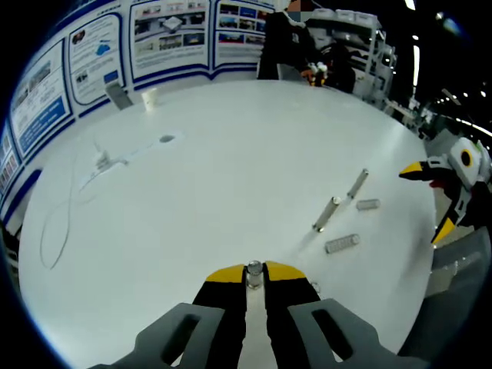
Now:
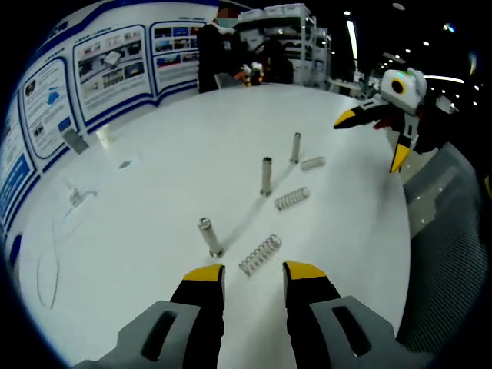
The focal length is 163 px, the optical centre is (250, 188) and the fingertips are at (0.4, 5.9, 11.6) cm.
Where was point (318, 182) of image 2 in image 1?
[368, 227]
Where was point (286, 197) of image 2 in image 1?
[337, 241]
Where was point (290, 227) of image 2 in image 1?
[332, 275]
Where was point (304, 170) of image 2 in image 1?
[358, 209]
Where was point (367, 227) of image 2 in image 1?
[391, 284]
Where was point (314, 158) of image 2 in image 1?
[370, 199]
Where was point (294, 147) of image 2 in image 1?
[357, 183]
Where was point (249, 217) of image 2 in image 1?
[295, 251]
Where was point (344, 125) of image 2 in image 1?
[408, 176]
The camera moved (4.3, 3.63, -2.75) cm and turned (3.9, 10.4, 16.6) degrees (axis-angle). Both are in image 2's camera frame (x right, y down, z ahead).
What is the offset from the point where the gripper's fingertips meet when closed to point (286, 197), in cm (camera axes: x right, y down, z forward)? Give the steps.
Same point in image 1: (337, 241)
Lens distortion: too large to triangulate
Estimated depth ~ 21.8 cm
Right of the camera = (x - centre x) * depth / focal length = (286 - 250) * 21.8 / 163 = 4.8 cm
Down from the camera = (y - centre y) * depth / focal length = (197 - 188) * 21.8 / 163 = 1.2 cm
Offset = (right, down, depth) - fingertips = (4.8, 1.2, 21.8) - (0.4, 5.9, 11.6) = (4.4, -4.7, 10.2) cm
Would closing now pinch that exact spot? no
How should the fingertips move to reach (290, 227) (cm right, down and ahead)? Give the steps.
Same point in image 1: (332, 275)
Lens distortion: too large to triangulate
Estimated depth ~ 19.3 cm
Right of the camera ~ 4.9 cm
Down from the camera ~ 4.8 cm
Offset = (right, down, depth) - fingertips = (4.9, 4.8, 19.3) - (0.4, 5.9, 11.6) = (4.5, -1.1, 7.7) cm
Would closing now pinch that exact spot? no
